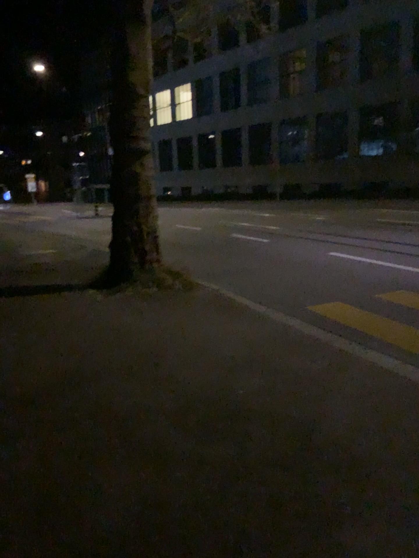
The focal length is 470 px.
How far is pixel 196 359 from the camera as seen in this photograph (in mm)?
4199

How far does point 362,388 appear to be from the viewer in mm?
3604

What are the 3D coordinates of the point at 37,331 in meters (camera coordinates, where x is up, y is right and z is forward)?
(-0.62, -1.82, 4.97)

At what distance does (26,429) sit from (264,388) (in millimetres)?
1718

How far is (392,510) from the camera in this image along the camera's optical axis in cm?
222

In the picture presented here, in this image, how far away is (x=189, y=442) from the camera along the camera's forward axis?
2824mm

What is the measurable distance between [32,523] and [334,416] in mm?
1945

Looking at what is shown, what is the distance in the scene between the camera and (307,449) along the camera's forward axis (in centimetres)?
275

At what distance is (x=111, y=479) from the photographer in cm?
246

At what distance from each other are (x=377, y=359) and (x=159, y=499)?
2.61m

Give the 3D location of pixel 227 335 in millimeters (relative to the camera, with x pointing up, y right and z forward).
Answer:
(-651, 190, 4840)

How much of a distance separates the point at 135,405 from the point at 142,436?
0.43 metres

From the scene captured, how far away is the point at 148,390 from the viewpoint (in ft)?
11.7

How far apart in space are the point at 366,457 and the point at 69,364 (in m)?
2.57

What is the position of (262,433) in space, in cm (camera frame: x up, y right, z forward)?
(-101, 33, 293)

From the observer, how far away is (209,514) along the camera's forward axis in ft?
7.21

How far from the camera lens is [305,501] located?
90.1 inches
